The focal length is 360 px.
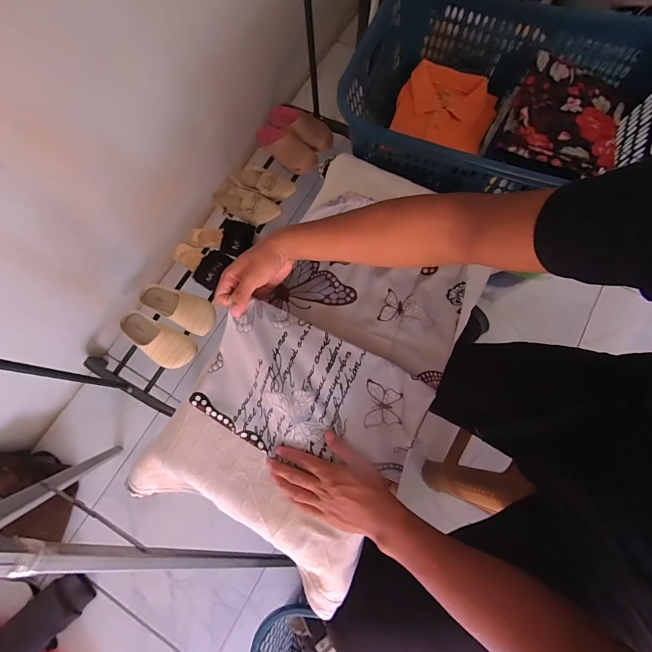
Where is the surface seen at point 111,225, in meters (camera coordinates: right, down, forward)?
(-0.573, -0.268, 0.953)

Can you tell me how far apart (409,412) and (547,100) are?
27.69 inches

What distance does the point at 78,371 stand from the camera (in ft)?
3.331

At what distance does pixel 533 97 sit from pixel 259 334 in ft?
2.427

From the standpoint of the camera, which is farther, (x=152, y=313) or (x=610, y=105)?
(x=152, y=313)

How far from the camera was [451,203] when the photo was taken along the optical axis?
40.5 cm

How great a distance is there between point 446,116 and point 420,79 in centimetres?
12.5

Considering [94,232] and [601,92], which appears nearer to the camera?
[601,92]

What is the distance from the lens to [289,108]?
47.46 inches

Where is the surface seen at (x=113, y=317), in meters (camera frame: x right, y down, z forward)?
(-0.671, -0.026, 1.126)

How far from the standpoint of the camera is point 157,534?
103.6 centimetres

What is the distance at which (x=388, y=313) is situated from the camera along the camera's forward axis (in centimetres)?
56.6

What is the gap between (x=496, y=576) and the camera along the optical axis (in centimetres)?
38.1

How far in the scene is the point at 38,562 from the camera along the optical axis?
1.108 ft

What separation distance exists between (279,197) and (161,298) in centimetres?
46.8

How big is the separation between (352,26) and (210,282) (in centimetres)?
136.3

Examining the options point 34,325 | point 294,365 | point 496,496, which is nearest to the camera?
point 294,365

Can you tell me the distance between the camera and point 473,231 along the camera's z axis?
0.391 metres

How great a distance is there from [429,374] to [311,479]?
230 millimetres

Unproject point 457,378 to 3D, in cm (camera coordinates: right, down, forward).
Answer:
(22.0, 8.7, 59.7)

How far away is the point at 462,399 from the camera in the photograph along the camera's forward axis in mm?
585

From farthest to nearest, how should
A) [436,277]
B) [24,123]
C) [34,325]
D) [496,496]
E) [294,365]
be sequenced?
[34,325] > [24,123] > [496,496] > [436,277] > [294,365]
